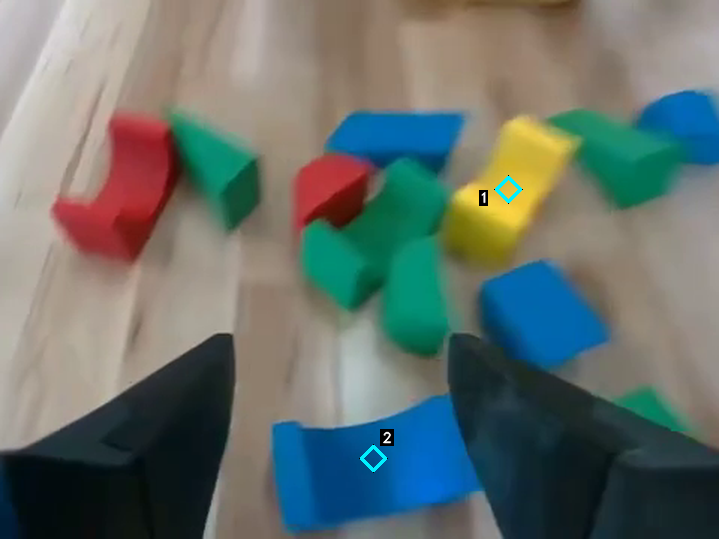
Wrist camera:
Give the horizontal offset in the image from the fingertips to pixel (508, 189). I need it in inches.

right: 3

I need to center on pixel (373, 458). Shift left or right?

right

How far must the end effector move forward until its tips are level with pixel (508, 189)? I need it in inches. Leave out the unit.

5

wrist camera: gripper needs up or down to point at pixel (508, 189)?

up

